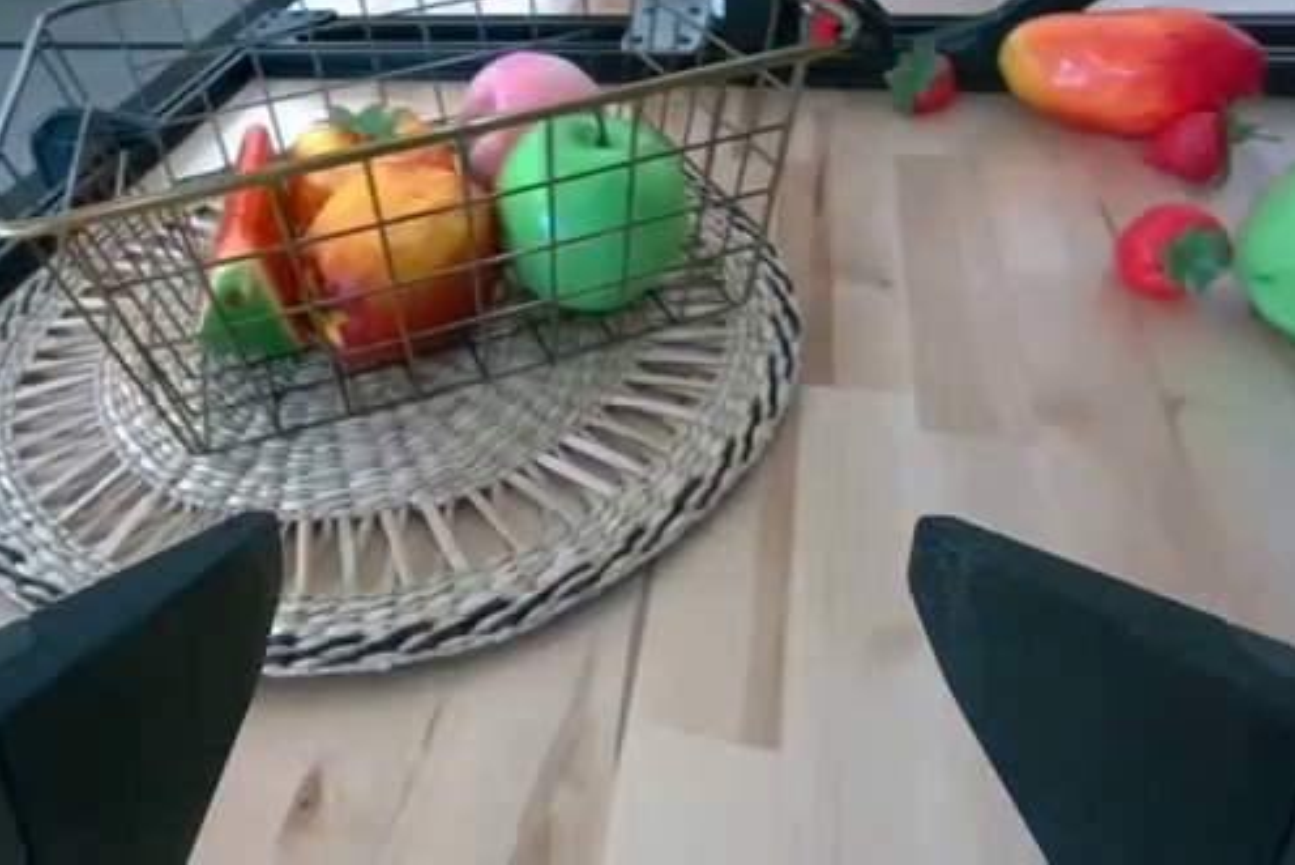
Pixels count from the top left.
Q1. Find a round straw mat and give the pixel. Answer in JSON.
A1. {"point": [463, 552]}

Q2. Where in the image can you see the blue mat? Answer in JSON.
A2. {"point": null}

